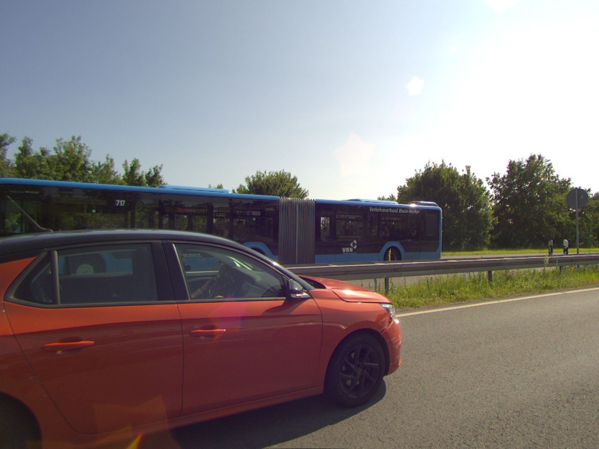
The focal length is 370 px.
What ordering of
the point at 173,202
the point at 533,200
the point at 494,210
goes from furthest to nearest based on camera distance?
the point at 494,210 → the point at 533,200 → the point at 173,202

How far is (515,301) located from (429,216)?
35.3ft

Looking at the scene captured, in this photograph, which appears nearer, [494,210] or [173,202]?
[173,202]

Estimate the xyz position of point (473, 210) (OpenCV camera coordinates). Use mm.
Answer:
(19293, -1522, 40384)

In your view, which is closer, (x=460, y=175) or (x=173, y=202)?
(x=173, y=202)

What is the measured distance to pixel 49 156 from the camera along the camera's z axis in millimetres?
23783

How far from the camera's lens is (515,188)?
50500mm

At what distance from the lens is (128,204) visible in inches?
521

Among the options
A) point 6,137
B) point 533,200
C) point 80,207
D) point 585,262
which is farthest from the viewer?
point 533,200

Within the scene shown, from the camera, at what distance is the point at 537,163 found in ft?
154

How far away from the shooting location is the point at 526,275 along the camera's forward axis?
10886 mm

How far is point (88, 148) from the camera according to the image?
947 inches

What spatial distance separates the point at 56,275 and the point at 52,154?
25762 millimetres

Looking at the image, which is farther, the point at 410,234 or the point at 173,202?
the point at 410,234

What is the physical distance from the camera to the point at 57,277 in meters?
3.19

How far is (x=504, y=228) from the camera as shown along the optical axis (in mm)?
48625

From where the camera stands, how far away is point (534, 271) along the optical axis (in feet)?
41.6

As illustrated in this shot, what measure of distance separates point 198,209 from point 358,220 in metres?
7.63

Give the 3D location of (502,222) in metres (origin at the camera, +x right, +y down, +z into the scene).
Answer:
(30.07, -0.37, 53.75)

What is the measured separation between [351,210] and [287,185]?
24674mm

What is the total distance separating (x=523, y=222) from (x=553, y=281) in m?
45.4

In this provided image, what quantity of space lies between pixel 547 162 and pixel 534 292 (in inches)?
1900

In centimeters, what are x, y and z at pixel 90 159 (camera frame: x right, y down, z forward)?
(-1347, -402, 2419)
